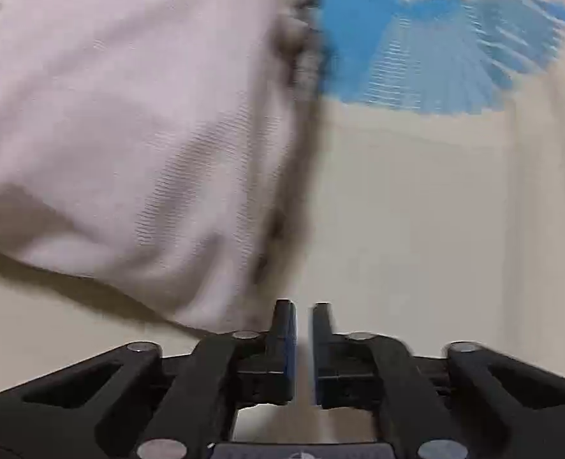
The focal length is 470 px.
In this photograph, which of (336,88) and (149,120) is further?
(336,88)

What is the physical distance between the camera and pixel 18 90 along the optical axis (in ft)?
0.568

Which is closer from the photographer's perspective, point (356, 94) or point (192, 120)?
point (192, 120)

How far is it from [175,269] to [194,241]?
1.3 centimetres

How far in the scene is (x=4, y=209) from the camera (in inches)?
6.98

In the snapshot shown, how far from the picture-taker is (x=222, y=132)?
6.85 inches

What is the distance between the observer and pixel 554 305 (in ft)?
0.640

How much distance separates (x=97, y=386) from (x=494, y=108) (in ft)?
0.867

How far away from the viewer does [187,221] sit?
174mm

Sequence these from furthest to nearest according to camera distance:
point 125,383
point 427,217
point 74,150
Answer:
1. point 427,217
2. point 74,150
3. point 125,383

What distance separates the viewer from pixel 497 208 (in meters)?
0.224

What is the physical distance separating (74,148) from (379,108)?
169 mm

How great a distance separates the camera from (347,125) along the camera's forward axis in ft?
0.842

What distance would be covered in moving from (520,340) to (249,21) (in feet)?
0.596

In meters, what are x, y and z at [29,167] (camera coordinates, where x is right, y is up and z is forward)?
(-0.101, 0.024, 0.170)

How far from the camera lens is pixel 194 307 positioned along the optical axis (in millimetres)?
185

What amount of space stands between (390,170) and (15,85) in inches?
7.23

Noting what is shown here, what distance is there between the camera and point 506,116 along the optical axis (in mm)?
259

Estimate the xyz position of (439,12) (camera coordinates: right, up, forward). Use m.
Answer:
(0.117, 0.164, 0.320)

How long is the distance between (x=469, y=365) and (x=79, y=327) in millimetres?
184

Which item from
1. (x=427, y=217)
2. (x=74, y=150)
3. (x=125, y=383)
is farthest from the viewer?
(x=427, y=217)

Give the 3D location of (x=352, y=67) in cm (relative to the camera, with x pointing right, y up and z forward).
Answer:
(4.3, 10.1, 28.4)
